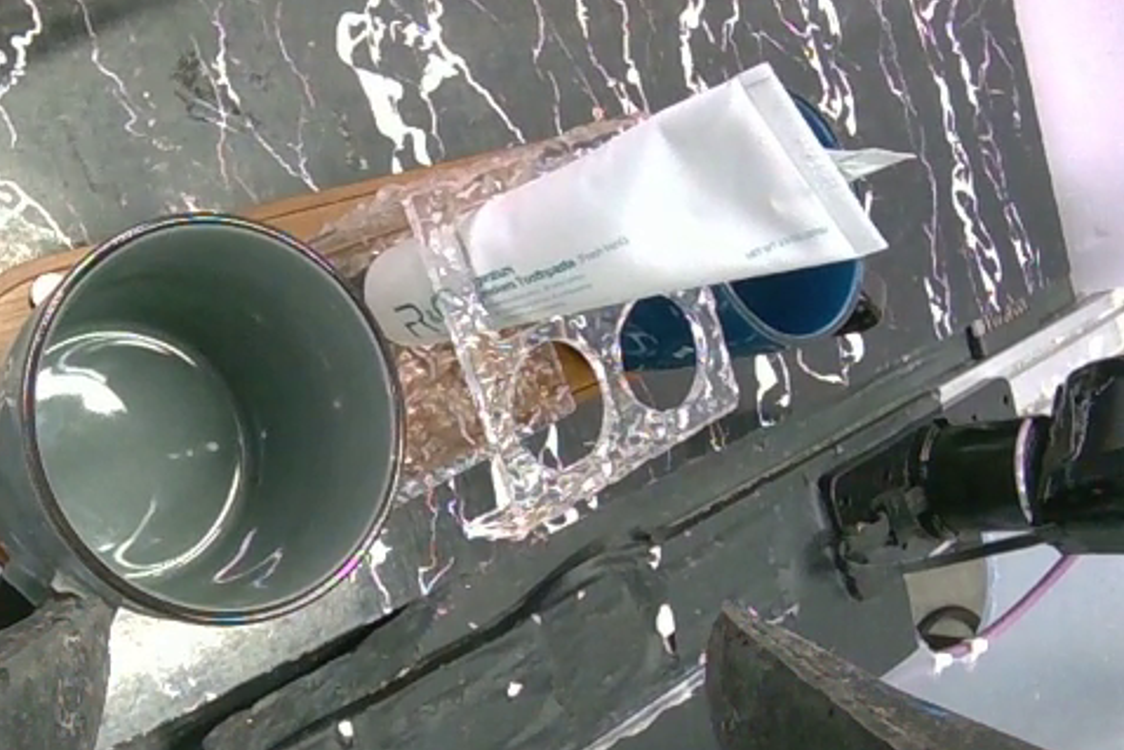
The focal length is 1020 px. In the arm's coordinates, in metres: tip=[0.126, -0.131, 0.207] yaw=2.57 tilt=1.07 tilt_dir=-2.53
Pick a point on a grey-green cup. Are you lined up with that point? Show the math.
Grey-green cup: pixel (184, 433)
Going straight down, the gripper lands at: (190, 608)
Error right in the image: about 0.029 m
Error up in the image: about 0.048 m
Image right, in the arm's axes = (cos(yaw), sin(yaw)) = (cos(2.57), sin(2.57)) = (-0.841, 0.541)
Image up, in the arm's axes = (-sin(yaw), cos(yaw)) = (-0.541, -0.841)
Move = error right * image right + error up * image up = 0.029 * (-0.841, 0.541) + 0.048 * (-0.541, -0.841) = (-0.050, -0.025) m
Target = tip + move = (0.126, -0.131) + (-0.050, -0.025) = (0.076, -0.156) m
Length of the move = sqrt((-0.050)^2 + (-0.025)^2) = 0.056 m
Lined up (within 0.02 m)? 0.056 >= 0.02, so no
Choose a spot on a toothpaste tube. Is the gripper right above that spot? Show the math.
Toothpaste tube: pixel (711, 201)
Going straight down, the gripper lands at: (190, 608)
Error right in the image: about 0.090 m
Error up in the image: about 0.088 m
Image right, in the arm's axes = (cos(yaw), sin(yaw)) = (cos(2.57), sin(2.57)) = (-0.841, 0.541)
Image up, in the arm's axes = (-sin(yaw), cos(yaw)) = (-0.541, -0.841)
Move = error right * image right + error up * image up = 0.090 * (-0.841, 0.541) + 0.088 * (-0.541, -0.841) = (-0.123, -0.025) m
Target = tip + move = (0.126, -0.131) + (-0.123, -0.025) = (0.003, -0.156) m
Length of the move = sqrt((-0.123)^2 + (-0.025)^2) = 0.126 m
Lined up (within 0.02 m)? 0.126 >= 0.02, so no
